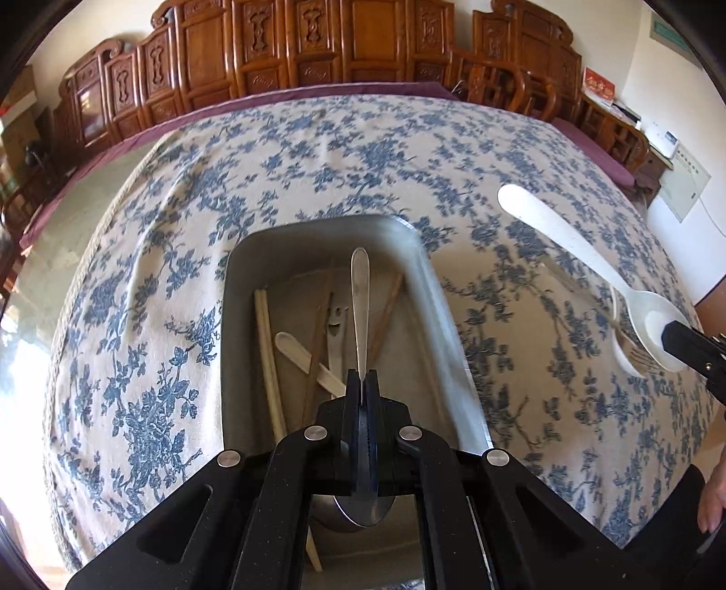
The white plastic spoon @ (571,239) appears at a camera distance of 9.9 cm.
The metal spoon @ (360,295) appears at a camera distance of 15.5 cm.
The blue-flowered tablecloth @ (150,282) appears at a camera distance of 21.6 cm.
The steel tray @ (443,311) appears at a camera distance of 14.9 cm.
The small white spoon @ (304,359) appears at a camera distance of 17.9 cm.
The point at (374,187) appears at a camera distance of 28.5 cm.
